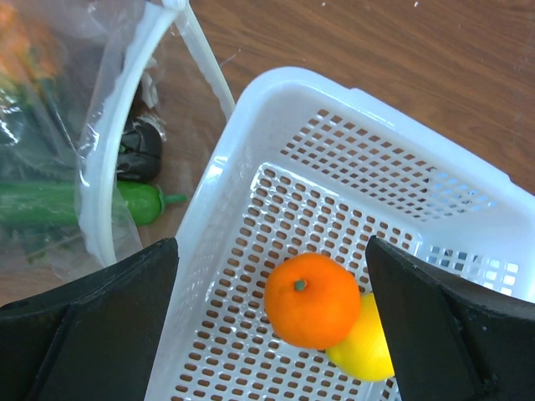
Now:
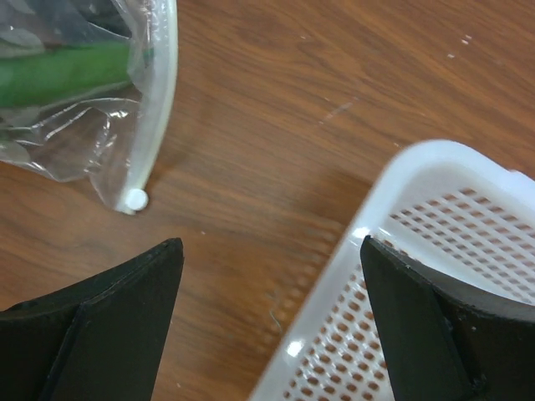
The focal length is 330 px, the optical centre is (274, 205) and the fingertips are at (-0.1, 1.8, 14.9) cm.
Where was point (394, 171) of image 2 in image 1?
[246, 100]
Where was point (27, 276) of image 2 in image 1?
out of view
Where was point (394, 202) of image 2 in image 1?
[262, 131]
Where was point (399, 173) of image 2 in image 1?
[250, 101]
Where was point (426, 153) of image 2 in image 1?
[272, 80]
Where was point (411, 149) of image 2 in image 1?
[258, 78]
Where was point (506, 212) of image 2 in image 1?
[357, 127]
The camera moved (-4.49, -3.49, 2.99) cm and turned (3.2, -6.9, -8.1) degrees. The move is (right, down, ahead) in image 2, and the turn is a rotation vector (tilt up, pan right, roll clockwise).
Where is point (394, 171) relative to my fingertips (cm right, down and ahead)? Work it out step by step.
Match in image 1: (246, 100)
Lens distortion: small
With the camera's turn undone = (246, 100) rotated by (-3.2, 6.9, 8.1) degrees = (299, 120)
Shift in x = 299 - 394 = -95 px
Pixels from centre = 299 - 274 = 25 px
Depth = (focal length * move right - pixels from centre * move ahead) / shift = (330 * (-4.49) - 25 * 2.99) / (-95) = (-1481.7 - 74.75) / (-95) = -1556.45 / (-95) = 16.4 cm
Right of the camera = (x - centre x) * depth / focal length = (394 - 274) * 16.4 / 330 = 6.0 cm
Down from the camera = (y - centre y) * depth / focal length = (171 - 205) * 16.4 / 330 = -1.7 cm
Offset = (right, down, depth) - fingertips = (6.0, -1.7, 16.4) - (-0.1, 1.8, 14.9) = (6.1, -3.5, 1.5) cm
Between the fingers? no
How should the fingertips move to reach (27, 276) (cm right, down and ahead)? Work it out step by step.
Match in image 1: out of view, so can't triangulate
Depth by eye ≈ 23.5 cm
Right of the camera ≈ -17.9 cm
Down from the camera ≈ 5.1 cm
Offset = (right, down, depth) - fingertips = (-17.9, 5.1, 23.5) - (-0.1, 1.8, 14.9) = (-17.8, 3.3, 8.6) cm
Between the fingers? no
